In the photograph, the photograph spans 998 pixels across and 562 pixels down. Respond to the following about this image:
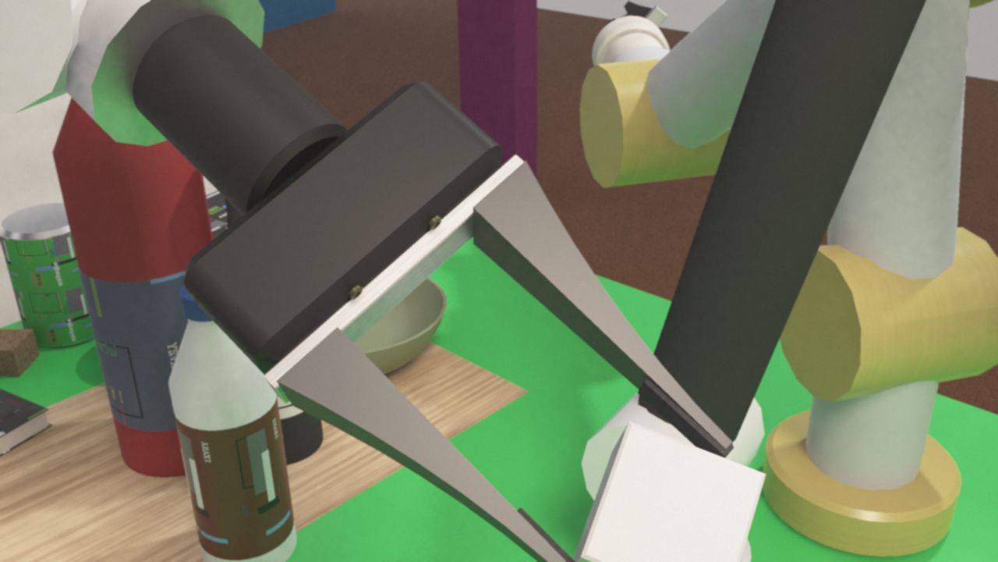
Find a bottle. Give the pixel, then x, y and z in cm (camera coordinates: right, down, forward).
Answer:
(230, 446), at (-15.4, 9.5, 56.7)

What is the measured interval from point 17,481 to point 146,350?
5.92 inches

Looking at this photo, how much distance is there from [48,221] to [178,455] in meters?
0.274

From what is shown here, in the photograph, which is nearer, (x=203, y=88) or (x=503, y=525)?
(x=503, y=525)

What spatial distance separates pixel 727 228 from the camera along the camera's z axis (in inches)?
17.91

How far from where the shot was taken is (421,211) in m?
0.314

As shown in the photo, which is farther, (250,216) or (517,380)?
(517,380)

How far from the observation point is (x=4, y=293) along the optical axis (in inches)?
46.41

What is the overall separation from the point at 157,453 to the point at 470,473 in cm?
46.9

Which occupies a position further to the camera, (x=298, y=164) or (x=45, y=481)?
(x=45, y=481)

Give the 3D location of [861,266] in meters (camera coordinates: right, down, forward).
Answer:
(0.207, -0.008, 0.566)

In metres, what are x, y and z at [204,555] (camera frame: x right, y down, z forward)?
(-0.183, 0.171, 0.616)

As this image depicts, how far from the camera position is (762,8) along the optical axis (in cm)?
60.3

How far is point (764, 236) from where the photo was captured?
0.446m

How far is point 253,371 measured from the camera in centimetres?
56.4

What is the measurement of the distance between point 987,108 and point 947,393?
235.8 centimetres

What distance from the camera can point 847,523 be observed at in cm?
61.0

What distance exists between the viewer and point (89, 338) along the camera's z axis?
2.856 ft
